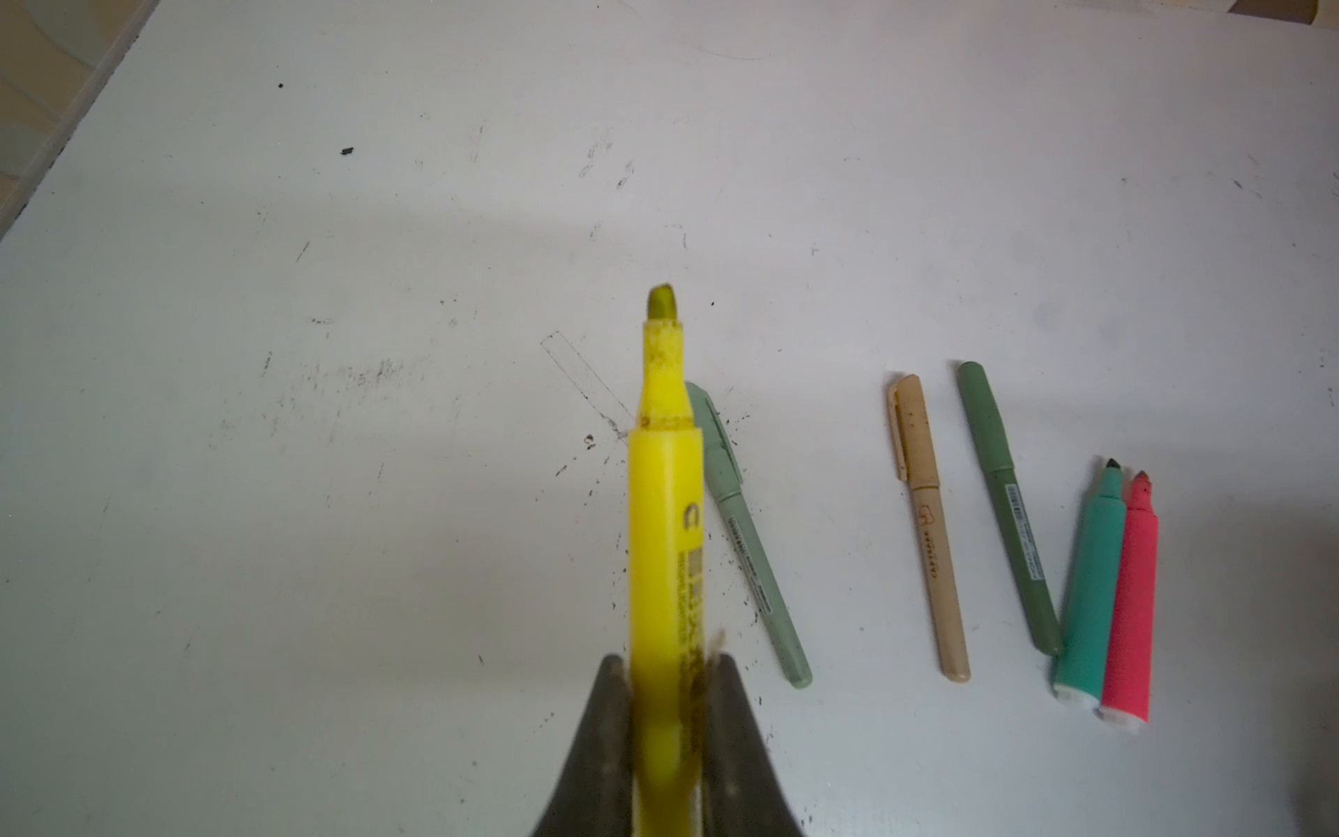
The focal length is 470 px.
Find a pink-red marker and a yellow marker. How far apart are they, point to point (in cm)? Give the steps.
Pink-red marker: pixel (1132, 620), depth ~ 21.4 cm
Yellow marker: pixel (667, 437), depth ~ 7.4 cm
Difference in the image plane ~ 22.9 cm
Depth difference = 21.4 - 7.4 = 14.0 cm
Distance = sqrt(difference in the image plane**2 + depth difference**2) = sqrt(22.9**2 + 14.0**2) = 26.8 cm
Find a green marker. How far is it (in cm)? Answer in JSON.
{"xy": [983, 413], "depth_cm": 24.7}
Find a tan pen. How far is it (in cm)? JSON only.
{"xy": [913, 448], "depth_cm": 23.5}
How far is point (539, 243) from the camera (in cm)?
26.9
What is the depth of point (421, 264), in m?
0.26
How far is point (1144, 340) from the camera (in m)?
0.29
